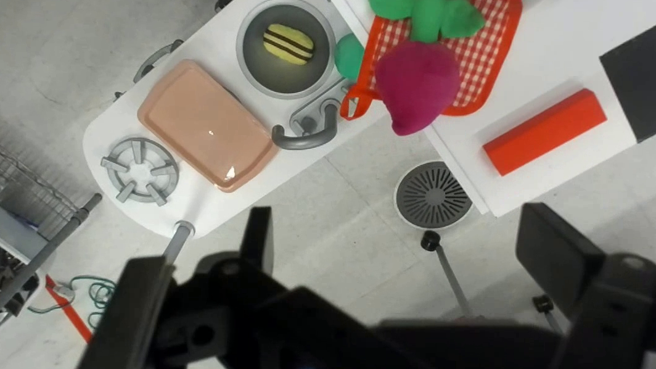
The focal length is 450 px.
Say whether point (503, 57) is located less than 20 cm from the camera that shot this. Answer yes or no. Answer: No.
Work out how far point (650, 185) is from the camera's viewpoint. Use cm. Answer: 129.7
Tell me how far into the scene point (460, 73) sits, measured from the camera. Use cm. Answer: 35.4
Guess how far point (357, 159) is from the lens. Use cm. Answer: 129.7
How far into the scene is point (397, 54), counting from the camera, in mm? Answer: 329
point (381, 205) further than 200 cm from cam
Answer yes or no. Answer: No.
